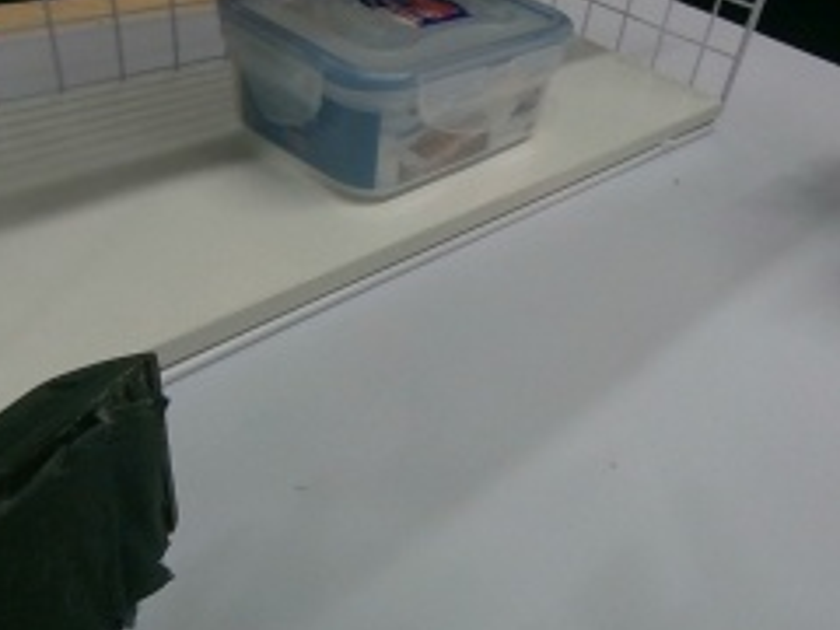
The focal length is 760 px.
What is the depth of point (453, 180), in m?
0.305
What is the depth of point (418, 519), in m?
0.199
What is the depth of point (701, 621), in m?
0.190
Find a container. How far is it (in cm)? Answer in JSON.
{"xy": [404, 71], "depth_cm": 25.1}
